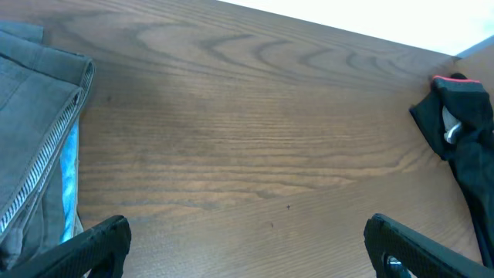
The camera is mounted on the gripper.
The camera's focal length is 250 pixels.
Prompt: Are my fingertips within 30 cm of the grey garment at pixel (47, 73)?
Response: Yep.

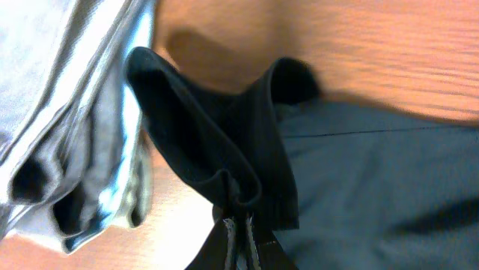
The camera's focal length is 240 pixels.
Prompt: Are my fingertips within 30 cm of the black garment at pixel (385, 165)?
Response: Yep.

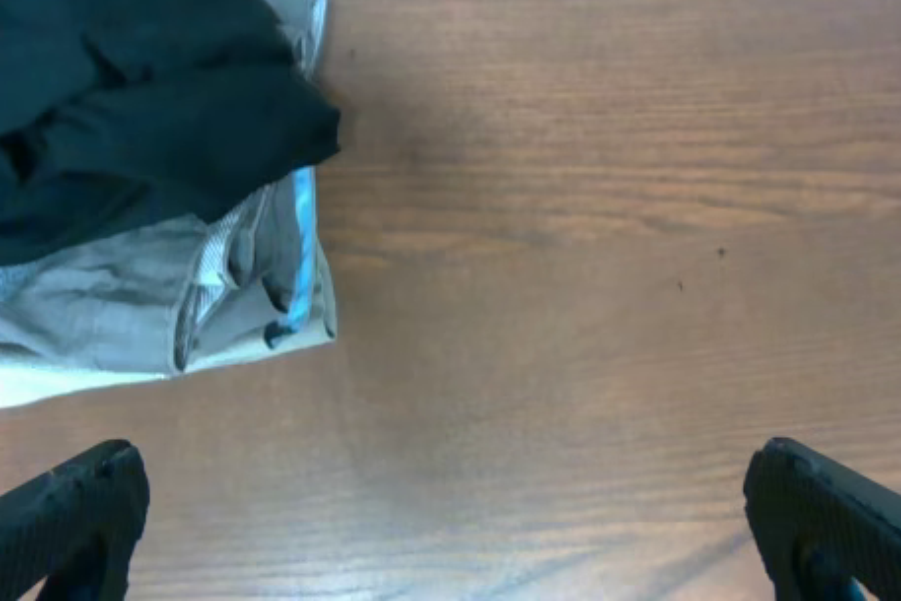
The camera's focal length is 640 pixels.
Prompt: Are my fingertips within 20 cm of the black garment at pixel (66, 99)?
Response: Nope.

